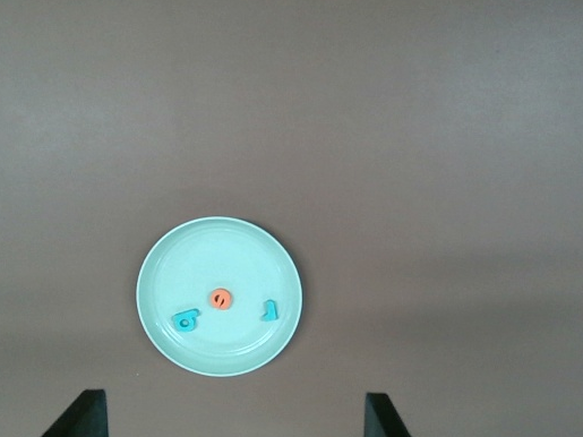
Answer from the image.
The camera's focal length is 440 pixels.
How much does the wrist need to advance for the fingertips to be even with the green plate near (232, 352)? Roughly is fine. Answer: 38cm
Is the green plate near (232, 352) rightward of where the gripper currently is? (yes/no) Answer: no
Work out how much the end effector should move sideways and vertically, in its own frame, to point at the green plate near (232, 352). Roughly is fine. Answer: 3cm left; 12cm down
